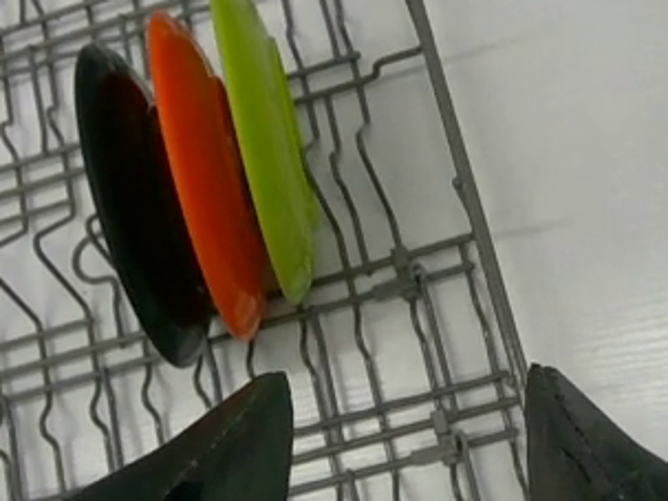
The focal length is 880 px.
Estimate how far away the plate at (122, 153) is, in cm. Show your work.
True span ≈ 14.1 cm
Opposite edges: (91, 44), (185, 364)
Span in pixels = √((185 − 91)² + (364 − 44)²) = 334 px
Depth = focal length × true span ÷ span in pixels = 880 × 14.1 ÷ 334 = 37.1 cm
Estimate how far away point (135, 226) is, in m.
0.361
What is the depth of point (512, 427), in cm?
41.7
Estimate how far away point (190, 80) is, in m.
0.331
